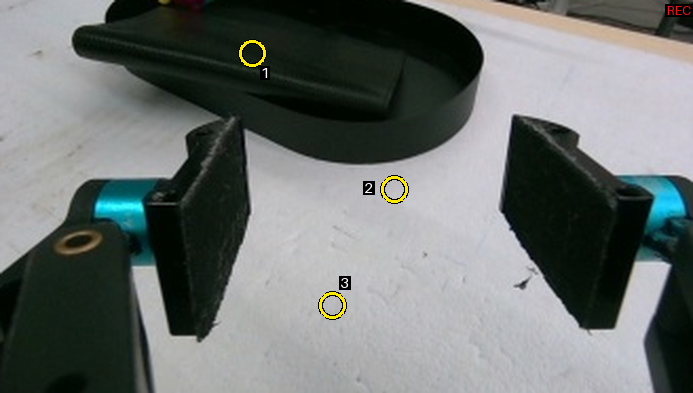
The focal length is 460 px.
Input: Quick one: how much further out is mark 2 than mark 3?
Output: 4.8 cm
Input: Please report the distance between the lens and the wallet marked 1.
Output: 26.6 cm
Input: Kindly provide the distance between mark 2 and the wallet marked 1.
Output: 11.6 cm
